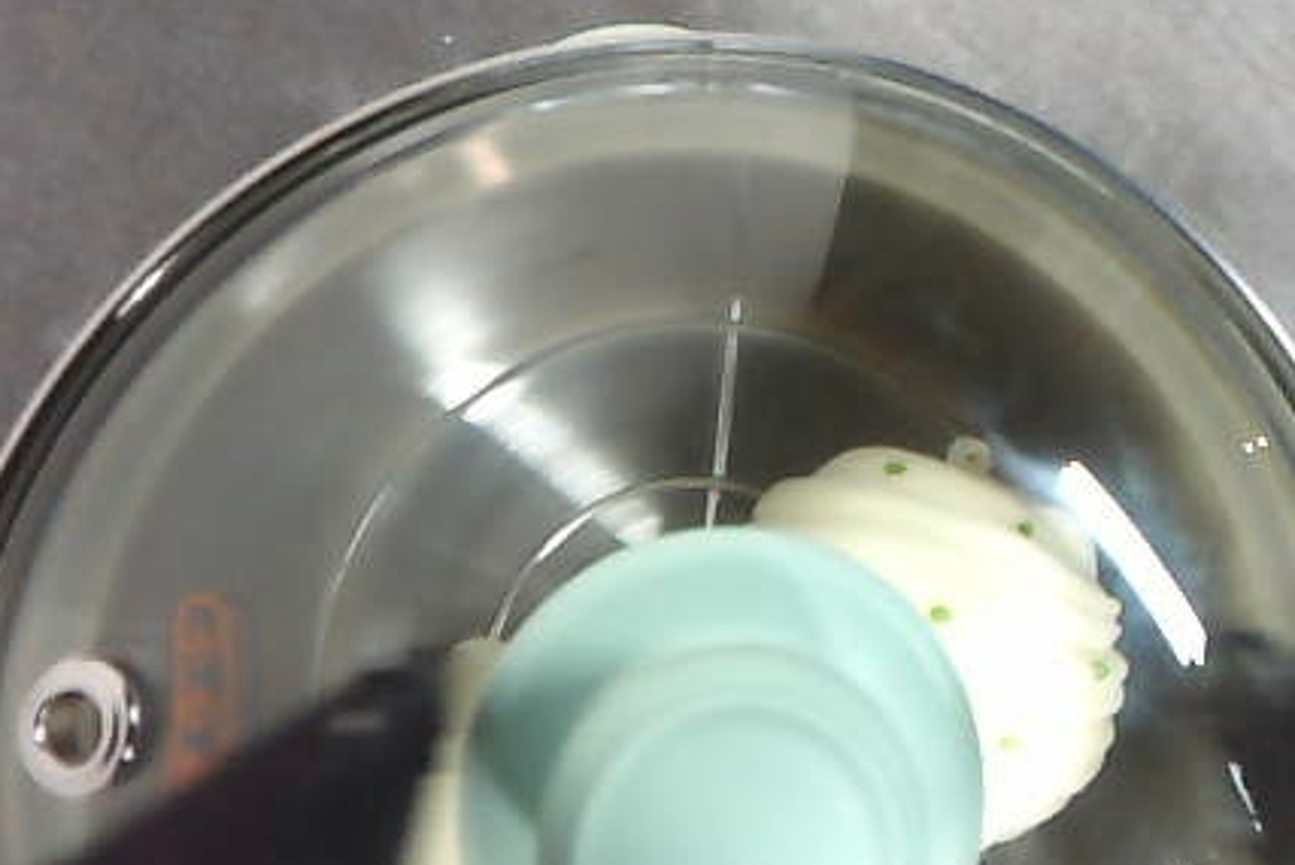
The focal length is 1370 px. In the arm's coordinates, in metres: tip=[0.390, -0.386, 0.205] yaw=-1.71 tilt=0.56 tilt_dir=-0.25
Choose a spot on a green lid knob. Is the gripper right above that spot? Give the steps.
Green lid knob: at (723, 787)
Going straight down, the gripper lands at: (843, 681)
Error right in the image ≈ -0.010 m
Error up in the image ≈ -0.006 m
Image right, in the arm's axes = (cos(yaw), sin(yaw)) = (cos(-1.71), sin(-1.71)) = (-0.139, -0.990)
Image up, in the arm's axes = (-sin(yaw), cos(yaw)) = (0.990, -0.139)
Move = error right × image right + error up × image up = -0.010 × (-0.139, -0.990) + (-0.006) × (0.990, -0.139) = (-0.005, 0.011) m
Target = tip + move = (0.390, -0.386) + (-0.005, 0.011) = (0.385, -0.375) m
Length of the move = √((-0.005)² + 0.011²) = 0.012 m
Lined up (within 0.02 m)? 0.012 < 0.02, so yes
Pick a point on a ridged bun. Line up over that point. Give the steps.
Ridged bun: at (1008, 605)
Going straight down, the gripper lands at: (843, 681)
Error right in the image ≈ 0.023 m
Error up in the image ≈ 0.007 m
Image right, in the arm's axes = (cos(yaw), sin(yaw)) = (cos(-1.71), sin(-1.71)) = (-0.139, -0.990)
Image up, in the arm's axes = (-sin(yaw), cos(yaw)) = (0.990, -0.139)
Move = error right × image right + error up × image up = 0.023 × (-0.139, -0.990) + 0.007 × (0.990, -0.139) = (0.004, -0.024) m
Target = tip + move = (0.390, -0.386) + (0.004, -0.024) = (0.394, -0.410) m
Length of the move = √(0.004² + (-0.024)²) = 0.024 m
Lined up already (within 0.02 m)? 0.024 ≥ 0.02, so no
